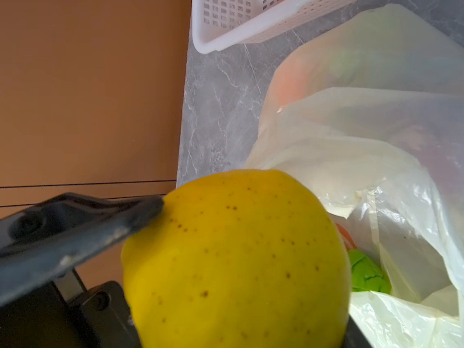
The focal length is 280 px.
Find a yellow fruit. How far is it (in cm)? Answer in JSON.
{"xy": [237, 282], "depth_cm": 6.9}
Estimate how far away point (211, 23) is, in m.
0.415
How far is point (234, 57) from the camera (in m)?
0.517
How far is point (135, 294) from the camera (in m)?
0.073
